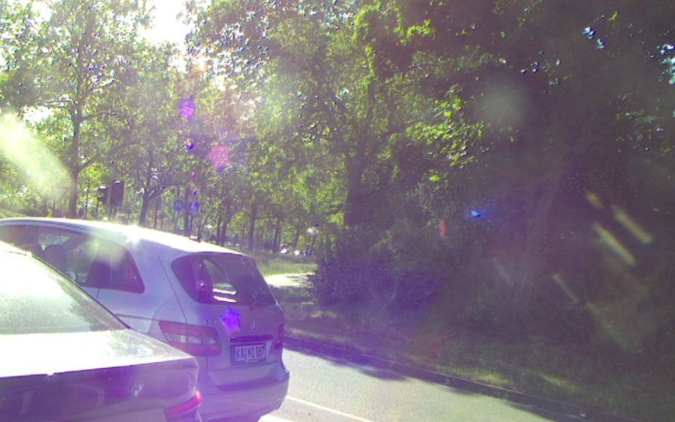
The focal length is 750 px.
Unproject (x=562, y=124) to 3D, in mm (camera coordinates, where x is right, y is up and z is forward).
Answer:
(3512, 1315, 12969)

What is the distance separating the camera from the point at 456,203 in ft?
60.6

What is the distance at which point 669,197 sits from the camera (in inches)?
661

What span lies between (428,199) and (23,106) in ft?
67.0

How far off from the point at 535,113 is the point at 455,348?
4250mm

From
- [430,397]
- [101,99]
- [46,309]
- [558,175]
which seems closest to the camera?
[46,309]

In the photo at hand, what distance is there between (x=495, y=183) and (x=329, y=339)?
3.92 m

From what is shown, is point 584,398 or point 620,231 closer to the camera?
point 584,398

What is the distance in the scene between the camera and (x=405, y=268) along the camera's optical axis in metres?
16.0

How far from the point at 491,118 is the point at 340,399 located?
5.63 m

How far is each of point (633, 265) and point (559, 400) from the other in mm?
5434

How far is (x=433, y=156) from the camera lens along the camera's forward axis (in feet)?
48.3

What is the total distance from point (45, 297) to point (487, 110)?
10.4 meters

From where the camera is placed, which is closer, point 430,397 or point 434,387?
point 430,397

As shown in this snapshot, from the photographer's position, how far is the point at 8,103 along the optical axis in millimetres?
30880

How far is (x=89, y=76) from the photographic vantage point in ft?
104

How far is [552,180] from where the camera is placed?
13881 mm

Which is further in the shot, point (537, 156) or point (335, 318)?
point (335, 318)

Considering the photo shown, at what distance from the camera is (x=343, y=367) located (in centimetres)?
1198

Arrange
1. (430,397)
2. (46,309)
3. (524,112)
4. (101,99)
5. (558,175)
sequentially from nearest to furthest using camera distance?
(46,309), (430,397), (524,112), (558,175), (101,99)

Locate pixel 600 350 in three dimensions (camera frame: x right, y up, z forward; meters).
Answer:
(4.20, -2.22, 13.13)

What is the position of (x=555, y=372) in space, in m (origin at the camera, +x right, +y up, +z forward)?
(3.43, -2.53, 12.83)

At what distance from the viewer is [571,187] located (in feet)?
54.4
